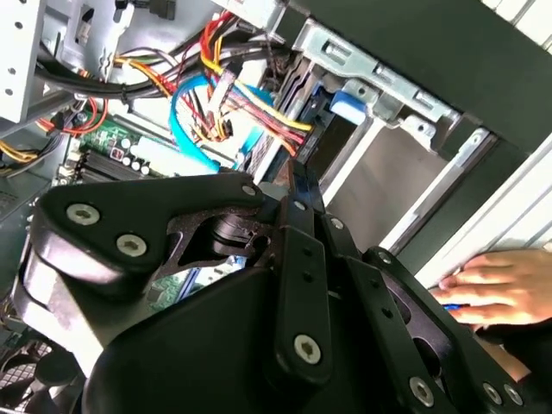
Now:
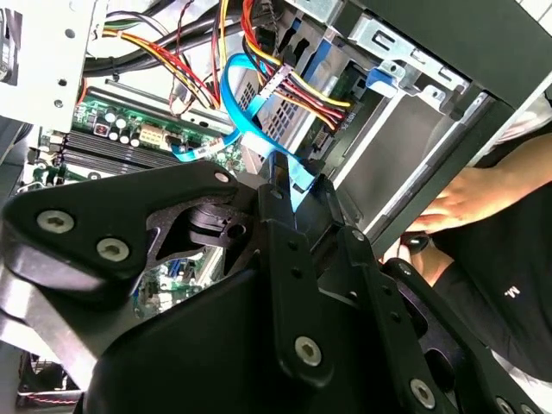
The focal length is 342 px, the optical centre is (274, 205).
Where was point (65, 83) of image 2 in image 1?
[14, 72]
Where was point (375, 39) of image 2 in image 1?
[326, 50]
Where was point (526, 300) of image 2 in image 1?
out of view
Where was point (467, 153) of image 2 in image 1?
[468, 204]
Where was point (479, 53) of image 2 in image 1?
[462, 75]
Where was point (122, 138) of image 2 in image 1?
[133, 164]
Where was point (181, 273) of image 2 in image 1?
hidden
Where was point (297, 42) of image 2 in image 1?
[294, 79]
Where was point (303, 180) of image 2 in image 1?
hidden
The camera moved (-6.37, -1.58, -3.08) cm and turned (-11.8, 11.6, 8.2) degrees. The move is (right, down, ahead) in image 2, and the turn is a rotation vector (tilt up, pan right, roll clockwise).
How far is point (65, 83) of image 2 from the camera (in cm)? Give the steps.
Same point in image 1: (14, 72)
Lens distortion: small
With the camera's turn undone = (14, 72) rotated by (11.8, -11.6, -8.2) degrees = (-191, -1)
Disparity in x = -191 − 65 = -256 px
Pixels from centre = -191 − 274 = -465 px
Depth = (focal length × move right − pixels from centre × move ahead) ÷ disparity = (342 × (-6.37) − (-465) × (-3.08)) ÷ (-256) = (-2178.54 − 1432.2) ÷ (-256) = -3610.74 ÷ (-256) = 14.1 cm
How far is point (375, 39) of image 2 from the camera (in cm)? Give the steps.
Same point in image 1: (326, 50)
Lens distortion: small
With the camera's turn undone = (326, 50) rotated by (11.8, -11.6, -8.2) degrees = (228, -46)
Disparity in x = 228 − 375 = -147 px
Pixels from centre = 228 − 274 = -46 px
Depth = (focal length × move right − pixels from centre × move ahead) ÷ disparity = (342 × (-6.37) − (-46) × (-3.08)) ÷ (-147) = (-2178.54 − 141.68) ÷ (-147) = -2320.22 ÷ (-147) = 15.8 cm
